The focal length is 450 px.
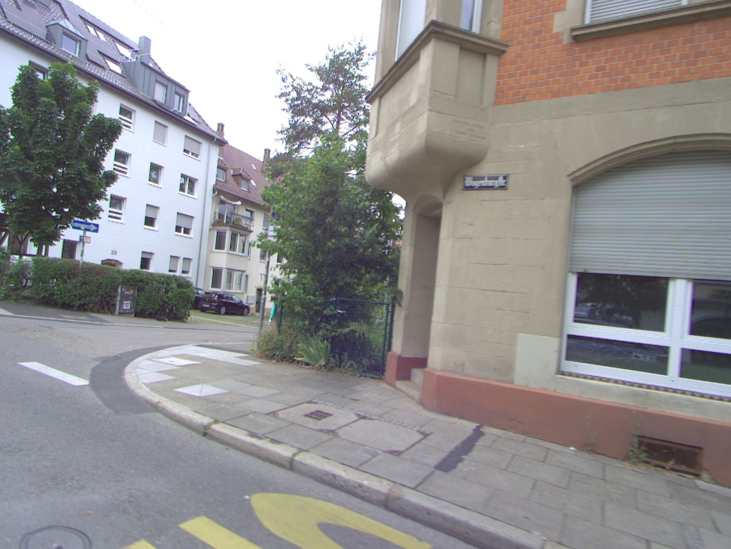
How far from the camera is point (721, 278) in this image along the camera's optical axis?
191 inches

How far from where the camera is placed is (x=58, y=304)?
1406 centimetres

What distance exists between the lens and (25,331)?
356 inches

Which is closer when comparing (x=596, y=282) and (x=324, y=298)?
(x=596, y=282)

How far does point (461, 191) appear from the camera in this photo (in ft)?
19.5

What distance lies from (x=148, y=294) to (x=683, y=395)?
16.1 meters

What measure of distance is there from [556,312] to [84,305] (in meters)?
14.8

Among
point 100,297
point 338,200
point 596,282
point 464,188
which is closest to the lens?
point 596,282

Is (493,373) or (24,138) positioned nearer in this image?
(493,373)

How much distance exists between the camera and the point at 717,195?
493 centimetres

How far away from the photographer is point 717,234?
4895mm

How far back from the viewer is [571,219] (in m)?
5.44

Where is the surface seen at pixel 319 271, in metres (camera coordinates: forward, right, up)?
(8.29, -0.86, 0.05)

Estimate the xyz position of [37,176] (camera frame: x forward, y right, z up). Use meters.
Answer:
(13.84, -10.42, 2.97)

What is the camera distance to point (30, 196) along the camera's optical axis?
45.5ft

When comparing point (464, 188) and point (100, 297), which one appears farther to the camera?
point (100, 297)

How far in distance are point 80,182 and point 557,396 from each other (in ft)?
52.7

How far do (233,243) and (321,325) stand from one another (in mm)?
31481

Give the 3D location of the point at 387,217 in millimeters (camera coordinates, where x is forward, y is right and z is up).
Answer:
(8600, 412, 1033)

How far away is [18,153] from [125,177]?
15175 mm

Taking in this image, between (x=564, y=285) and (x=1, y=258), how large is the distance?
1616cm

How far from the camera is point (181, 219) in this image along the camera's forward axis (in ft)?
107

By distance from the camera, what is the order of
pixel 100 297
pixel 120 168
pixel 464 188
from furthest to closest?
pixel 120 168 → pixel 100 297 → pixel 464 188
